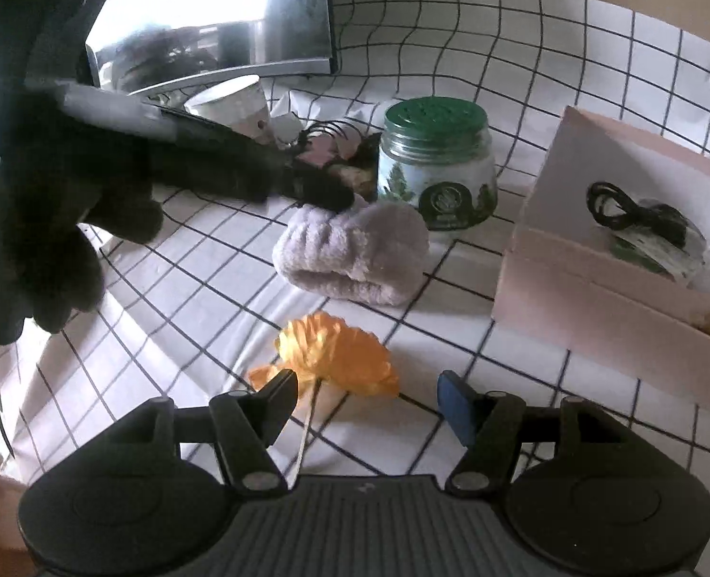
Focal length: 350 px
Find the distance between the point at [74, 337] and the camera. 8.7 inches
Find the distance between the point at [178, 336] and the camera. 8.3 inches
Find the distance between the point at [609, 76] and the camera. 8.6 inches
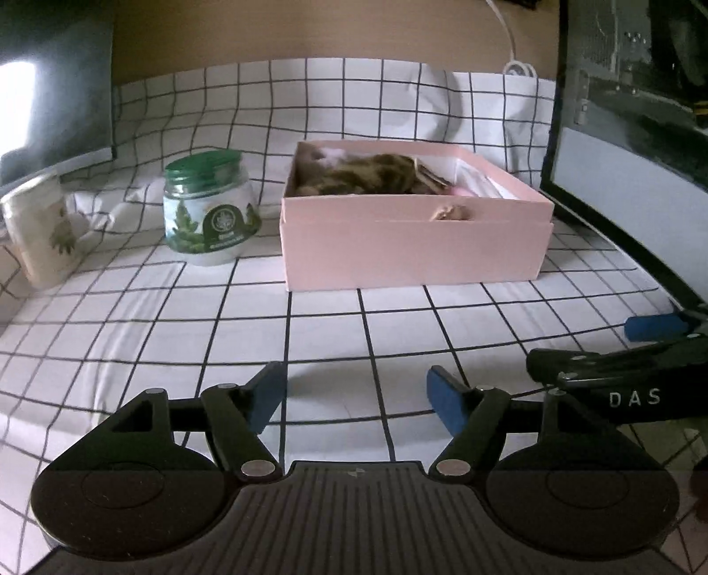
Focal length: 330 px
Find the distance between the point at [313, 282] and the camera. 10.4 inches
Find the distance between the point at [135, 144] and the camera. 13.8 inches
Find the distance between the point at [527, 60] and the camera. 14.8 inches
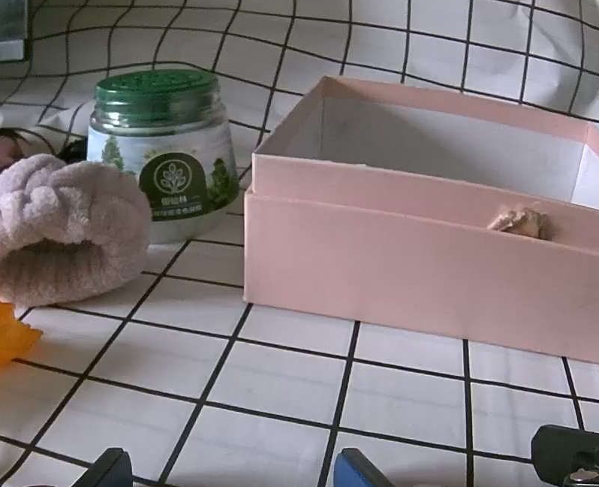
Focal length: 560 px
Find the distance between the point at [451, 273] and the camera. 10.0 inches
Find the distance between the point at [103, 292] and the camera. 10.8 inches
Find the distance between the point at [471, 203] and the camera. 9.6 inches
